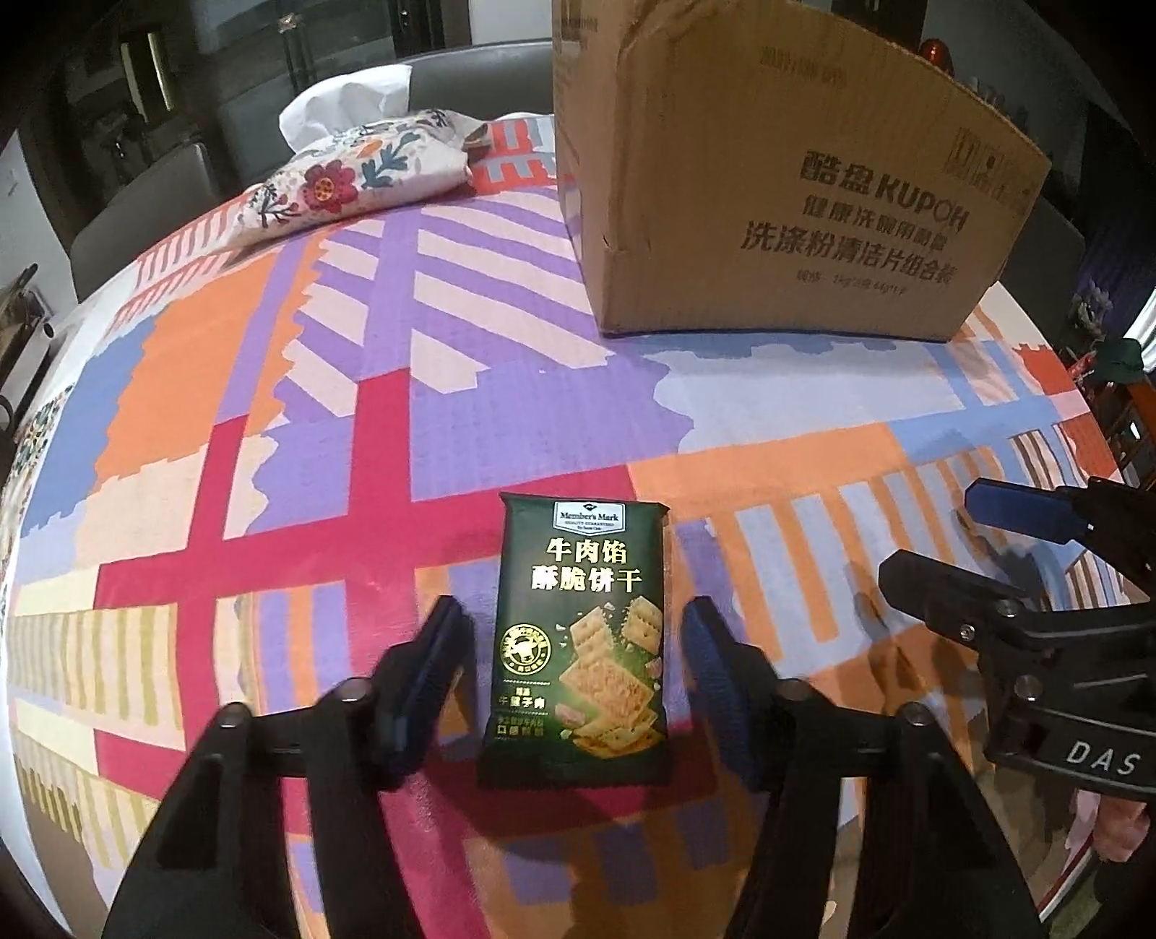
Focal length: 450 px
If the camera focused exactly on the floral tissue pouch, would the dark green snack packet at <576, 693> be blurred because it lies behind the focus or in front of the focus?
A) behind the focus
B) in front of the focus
B)
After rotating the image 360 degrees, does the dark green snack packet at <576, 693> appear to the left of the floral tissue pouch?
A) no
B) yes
A)
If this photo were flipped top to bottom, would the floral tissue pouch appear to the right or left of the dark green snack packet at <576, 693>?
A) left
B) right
A)
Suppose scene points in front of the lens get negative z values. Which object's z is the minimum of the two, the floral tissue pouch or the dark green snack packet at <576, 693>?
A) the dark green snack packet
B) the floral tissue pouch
B)
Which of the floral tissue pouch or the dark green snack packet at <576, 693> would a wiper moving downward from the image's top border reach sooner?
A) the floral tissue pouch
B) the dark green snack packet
A)
